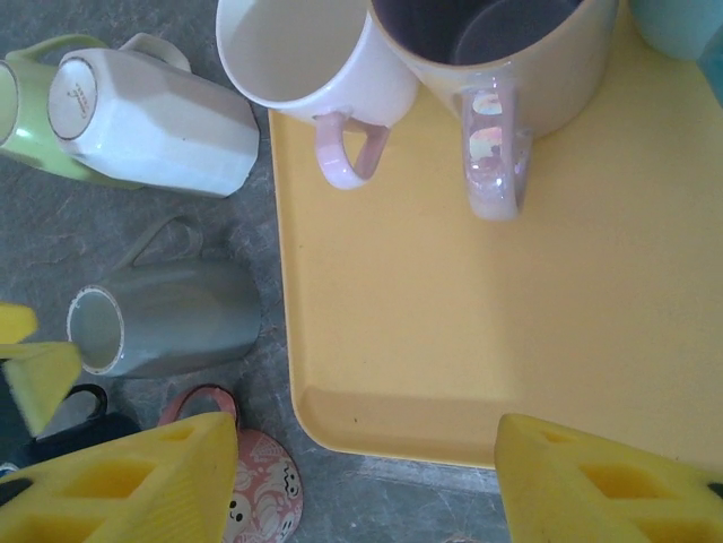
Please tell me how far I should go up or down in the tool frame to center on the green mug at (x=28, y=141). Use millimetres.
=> It's 21 mm up.
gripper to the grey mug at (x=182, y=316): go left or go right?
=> From what I can see, left.
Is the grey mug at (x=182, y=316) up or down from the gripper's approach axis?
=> Shift down.
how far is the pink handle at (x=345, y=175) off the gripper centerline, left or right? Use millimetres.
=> For the pink handle at (x=345, y=175): 10 mm left.
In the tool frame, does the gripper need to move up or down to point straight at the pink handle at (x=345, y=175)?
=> You'd move up.
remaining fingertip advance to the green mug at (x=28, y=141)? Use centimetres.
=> The green mug at (x=28, y=141) is 22.9 cm ahead.
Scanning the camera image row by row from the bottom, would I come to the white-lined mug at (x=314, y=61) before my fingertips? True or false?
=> False.
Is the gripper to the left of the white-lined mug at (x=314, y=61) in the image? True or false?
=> false
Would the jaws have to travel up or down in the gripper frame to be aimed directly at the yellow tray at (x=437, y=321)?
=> You'd move down.
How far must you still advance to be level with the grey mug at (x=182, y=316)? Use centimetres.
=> About 16.5 cm.
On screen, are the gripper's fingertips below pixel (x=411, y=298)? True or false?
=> True.
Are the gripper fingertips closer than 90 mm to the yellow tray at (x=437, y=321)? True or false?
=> false
